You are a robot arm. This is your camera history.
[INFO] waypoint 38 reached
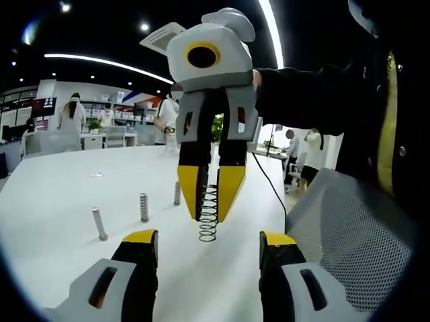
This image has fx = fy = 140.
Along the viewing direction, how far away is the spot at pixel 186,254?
Approx. 18.5 cm.
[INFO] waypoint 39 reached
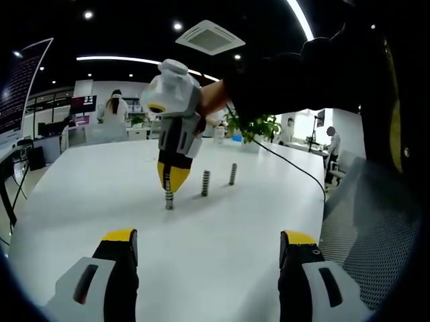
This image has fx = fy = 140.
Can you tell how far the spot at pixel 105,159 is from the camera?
Approx. 47.8 cm.
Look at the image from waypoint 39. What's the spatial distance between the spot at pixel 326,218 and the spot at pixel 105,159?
Approx. 79.4 cm.
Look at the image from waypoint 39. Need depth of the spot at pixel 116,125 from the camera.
Approx. 115.4 cm.
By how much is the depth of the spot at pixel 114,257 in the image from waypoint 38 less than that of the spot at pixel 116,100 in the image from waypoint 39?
165.6 cm.
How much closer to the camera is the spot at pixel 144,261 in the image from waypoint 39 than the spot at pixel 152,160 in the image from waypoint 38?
61.3 cm.
